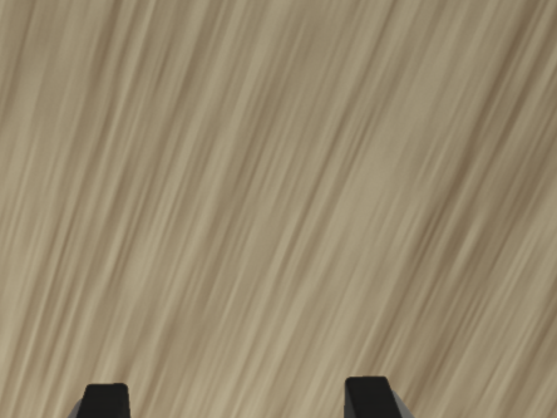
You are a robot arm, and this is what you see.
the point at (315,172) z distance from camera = 26 centimeters.
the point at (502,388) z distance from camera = 29 centimeters.
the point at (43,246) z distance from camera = 26 centimeters.
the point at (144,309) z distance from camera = 27 centimeters.
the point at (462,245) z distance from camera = 27 centimeters.
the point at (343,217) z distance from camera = 27 centimeters.
